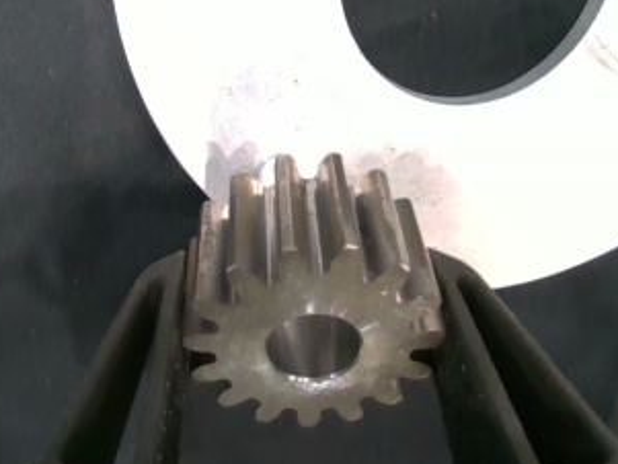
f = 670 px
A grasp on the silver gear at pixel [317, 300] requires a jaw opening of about 3.7 centimeters.
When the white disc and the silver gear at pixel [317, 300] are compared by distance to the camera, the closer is the silver gear.
